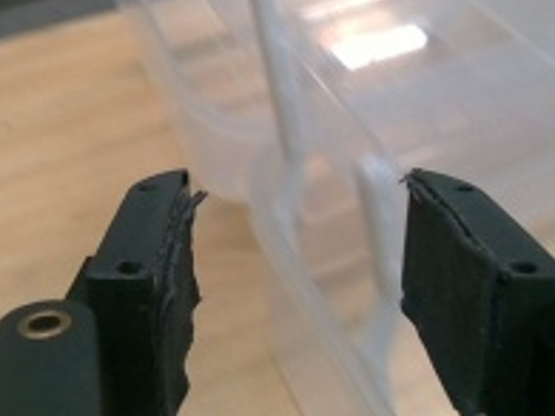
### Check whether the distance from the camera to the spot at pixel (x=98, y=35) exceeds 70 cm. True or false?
False.

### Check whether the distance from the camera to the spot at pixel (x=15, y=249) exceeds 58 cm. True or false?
False.

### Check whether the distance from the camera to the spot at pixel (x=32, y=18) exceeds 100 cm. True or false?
True.

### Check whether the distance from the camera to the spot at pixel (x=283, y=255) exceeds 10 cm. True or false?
True.

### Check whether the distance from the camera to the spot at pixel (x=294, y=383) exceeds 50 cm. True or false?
False.

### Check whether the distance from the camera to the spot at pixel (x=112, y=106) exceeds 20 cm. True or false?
True.

